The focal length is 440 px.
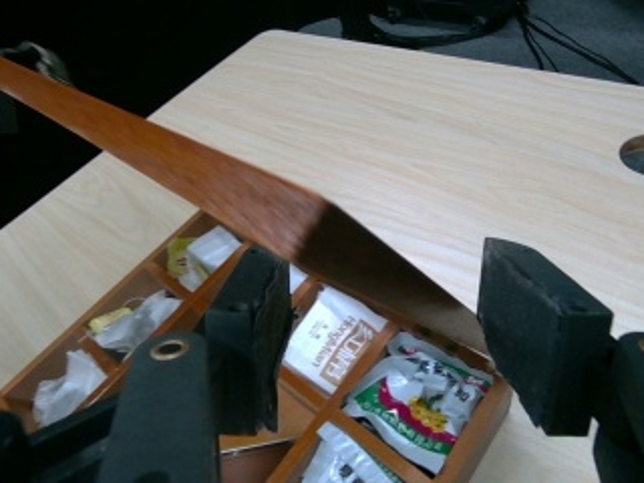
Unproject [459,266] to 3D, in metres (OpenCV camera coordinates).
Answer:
(0.100, 0.018, 0.312)

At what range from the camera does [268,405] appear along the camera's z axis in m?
0.079

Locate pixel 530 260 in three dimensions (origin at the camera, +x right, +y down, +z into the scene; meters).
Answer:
(0.042, 0.004, 0.085)

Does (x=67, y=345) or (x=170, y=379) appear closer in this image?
(x=170, y=379)

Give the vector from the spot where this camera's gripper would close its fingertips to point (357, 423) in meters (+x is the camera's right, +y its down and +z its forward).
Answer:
(0.002, 0.083, 0.102)

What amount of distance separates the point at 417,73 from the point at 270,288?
1.508ft

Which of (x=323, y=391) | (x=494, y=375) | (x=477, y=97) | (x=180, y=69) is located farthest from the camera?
(x=180, y=69)

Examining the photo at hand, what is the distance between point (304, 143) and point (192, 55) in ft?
1.641

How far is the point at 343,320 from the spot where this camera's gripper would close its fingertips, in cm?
16.0

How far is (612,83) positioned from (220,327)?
45.2 centimetres

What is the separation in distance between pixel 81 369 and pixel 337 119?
1.068ft

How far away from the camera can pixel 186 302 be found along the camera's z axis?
11.68 inches

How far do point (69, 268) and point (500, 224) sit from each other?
398 millimetres

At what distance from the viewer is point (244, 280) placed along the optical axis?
3.24 inches

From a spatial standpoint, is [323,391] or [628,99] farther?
[628,99]

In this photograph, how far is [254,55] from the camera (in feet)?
2.032

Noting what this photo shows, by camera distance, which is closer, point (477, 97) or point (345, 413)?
point (345, 413)

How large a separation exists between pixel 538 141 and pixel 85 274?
429mm

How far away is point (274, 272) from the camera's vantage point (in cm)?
8.6

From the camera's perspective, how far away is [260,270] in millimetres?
86

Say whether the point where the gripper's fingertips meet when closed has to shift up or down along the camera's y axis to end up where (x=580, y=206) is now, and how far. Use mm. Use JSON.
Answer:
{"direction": "up", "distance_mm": 33}

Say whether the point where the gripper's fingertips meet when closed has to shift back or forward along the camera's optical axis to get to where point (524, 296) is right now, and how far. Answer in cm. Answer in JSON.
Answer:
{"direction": "back", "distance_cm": 3.3}

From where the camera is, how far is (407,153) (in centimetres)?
40.2

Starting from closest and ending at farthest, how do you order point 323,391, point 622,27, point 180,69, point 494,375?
point 494,375 → point 323,391 → point 180,69 → point 622,27

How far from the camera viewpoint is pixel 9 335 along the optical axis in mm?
402

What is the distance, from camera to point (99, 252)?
440mm

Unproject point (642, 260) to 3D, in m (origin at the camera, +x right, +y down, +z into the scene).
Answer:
(0.212, 0.013, 0.275)
